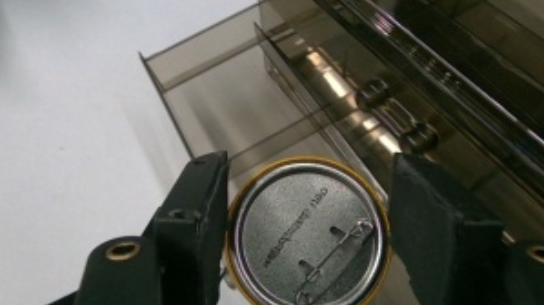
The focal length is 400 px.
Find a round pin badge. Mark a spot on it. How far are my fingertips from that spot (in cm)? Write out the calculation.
Where the fingertips would meet: pixel (300, 175), depth ~ 11.2 cm
Round pin badge: pixel (308, 240), depth ~ 8.6 cm
Forward = object depth - fingertip depth = 8.6 - 11.2 = -2.6 cm
Right of the fingertips ~ 0.0 cm
Down from the fingertips ~ 1.3 cm
Total distance = sqrt(forward**2 + right**2 + down**2) = sqrt((-2.6)**2 + 0.0**2 + 1.3**2) = 2.9 cm
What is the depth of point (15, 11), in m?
0.340
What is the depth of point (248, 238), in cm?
8.7
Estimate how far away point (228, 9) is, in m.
0.316
